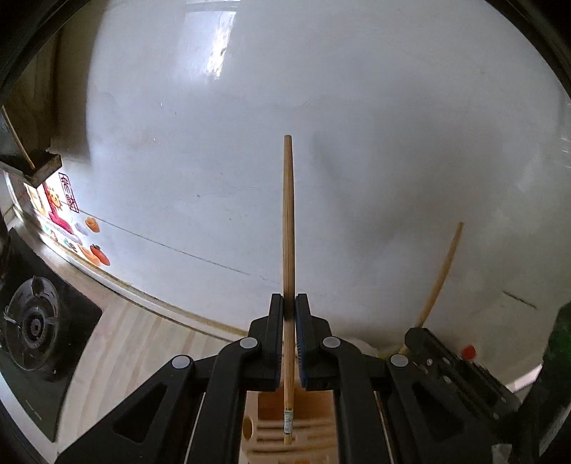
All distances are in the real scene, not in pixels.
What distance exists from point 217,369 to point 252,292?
0.676 feet

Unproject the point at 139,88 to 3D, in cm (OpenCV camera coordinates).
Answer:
(-11.5, -11.9, 10.9)

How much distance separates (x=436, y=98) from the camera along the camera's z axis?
9.2cm

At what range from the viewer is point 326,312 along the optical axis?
0.884 ft

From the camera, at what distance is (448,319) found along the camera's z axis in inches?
9.78

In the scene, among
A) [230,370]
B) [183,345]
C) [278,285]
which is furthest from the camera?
[183,345]

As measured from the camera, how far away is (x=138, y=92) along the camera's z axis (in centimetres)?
11.2

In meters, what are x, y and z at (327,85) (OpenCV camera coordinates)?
(0.024, -0.093, 0.104)

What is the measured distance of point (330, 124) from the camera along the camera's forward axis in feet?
0.400

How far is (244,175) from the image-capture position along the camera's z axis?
157 millimetres

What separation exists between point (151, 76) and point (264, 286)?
0.790ft

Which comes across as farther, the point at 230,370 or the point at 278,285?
the point at 278,285

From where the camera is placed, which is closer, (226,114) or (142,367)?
(226,114)

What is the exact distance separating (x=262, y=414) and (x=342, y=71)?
27.6cm

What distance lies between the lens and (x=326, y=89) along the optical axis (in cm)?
10.6

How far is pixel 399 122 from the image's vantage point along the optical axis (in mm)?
110

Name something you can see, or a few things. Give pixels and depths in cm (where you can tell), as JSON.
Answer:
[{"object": "light wood counter", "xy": [150, 339], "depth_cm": 32.4}, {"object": "pale wooden slotted utensil holder", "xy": [275, 428], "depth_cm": 15.0}, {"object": "white tiled wall", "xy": [321, 107], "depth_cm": 11.5}, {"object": "black gas stove burner", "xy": [32, 325]}, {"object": "wooden chopstick", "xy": [288, 221]}]

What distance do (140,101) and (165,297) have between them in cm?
31.3
